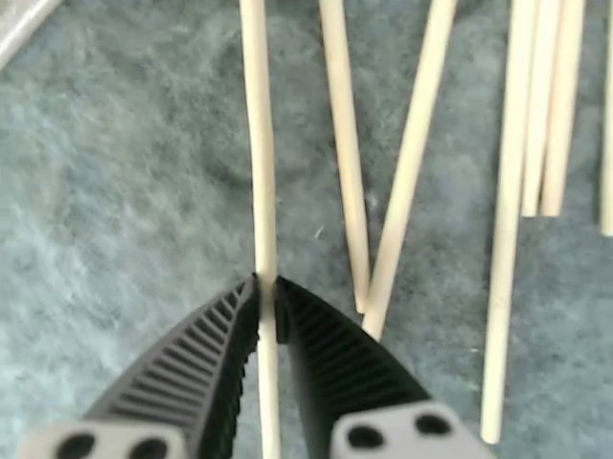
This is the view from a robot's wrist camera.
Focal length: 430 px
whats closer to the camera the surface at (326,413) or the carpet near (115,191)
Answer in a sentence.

That would be the surface at (326,413).

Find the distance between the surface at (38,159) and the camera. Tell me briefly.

Maybe 14.2 cm.

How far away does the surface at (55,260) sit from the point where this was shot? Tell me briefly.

Estimated at 15.4 cm.

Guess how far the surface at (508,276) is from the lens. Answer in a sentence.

That's 14.7 cm.

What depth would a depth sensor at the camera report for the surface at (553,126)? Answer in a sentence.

I'd say 13.3 cm.

